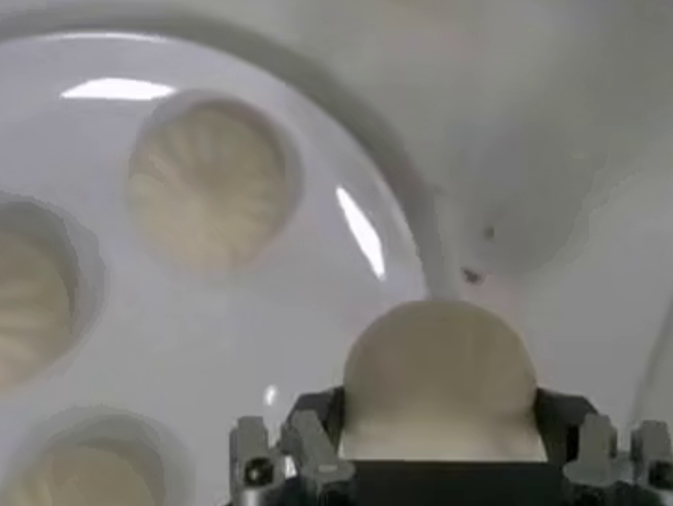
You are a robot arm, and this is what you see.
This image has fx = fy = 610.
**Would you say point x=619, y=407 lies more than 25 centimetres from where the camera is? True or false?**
true

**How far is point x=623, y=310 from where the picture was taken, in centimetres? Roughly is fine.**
40 centimetres

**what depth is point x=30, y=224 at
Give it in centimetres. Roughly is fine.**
33 centimetres

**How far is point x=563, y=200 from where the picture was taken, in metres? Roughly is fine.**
0.39 metres

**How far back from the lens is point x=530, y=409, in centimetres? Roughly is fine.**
22 centimetres

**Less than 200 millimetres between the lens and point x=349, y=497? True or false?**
true

